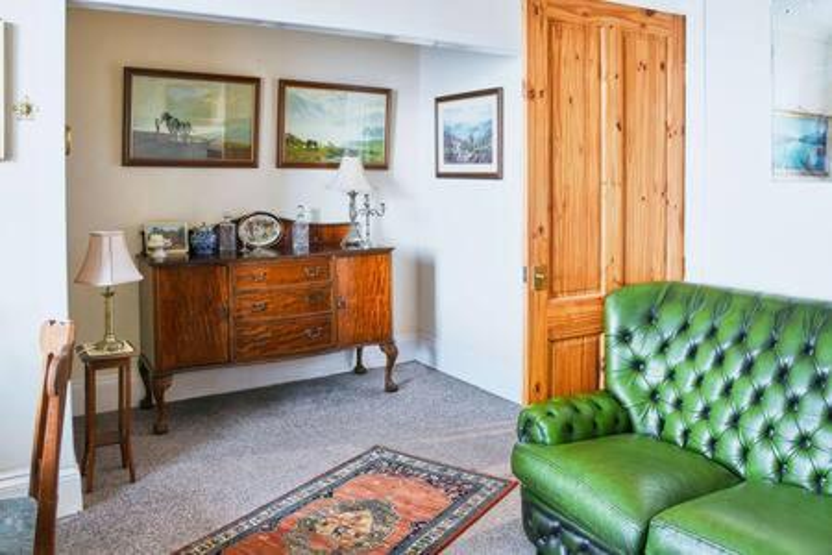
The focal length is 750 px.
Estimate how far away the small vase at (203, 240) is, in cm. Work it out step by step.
Edges: (202, 223), (202, 256)
Physical size: about 20.5 cm
Size in pixels = 256 - 223 = 33 px
Distance = focal length * physical size / size in pixels = 750 * 20.5 / 33 = 465.9 cm
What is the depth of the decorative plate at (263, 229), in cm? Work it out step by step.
Edges: (237, 229), (283, 229)
Physical size: about 29.8 cm
Size in pixels = 283 - 237 = 46 px
Distance = focal length * physical size / size in pixels = 750 * 29.8 / 46 = 485.9 cm
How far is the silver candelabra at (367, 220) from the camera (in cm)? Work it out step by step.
Edges: (381, 200), (364, 247)
Physical size: about 35.5 cm
Size in pixels = sqrt((381 - 364)^2 + (247 - 200)^2) = 50 px
Distance = focal length * physical size / size in pixels = 750 * 35.5 / 50 = 532.5 cm
